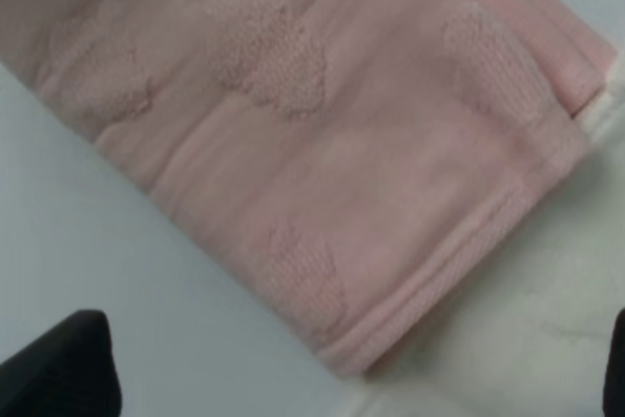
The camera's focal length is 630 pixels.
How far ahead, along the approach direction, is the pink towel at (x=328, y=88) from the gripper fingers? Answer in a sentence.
The approach-axis offset between the TCP and the pink towel at (x=328, y=88) is 66 mm.
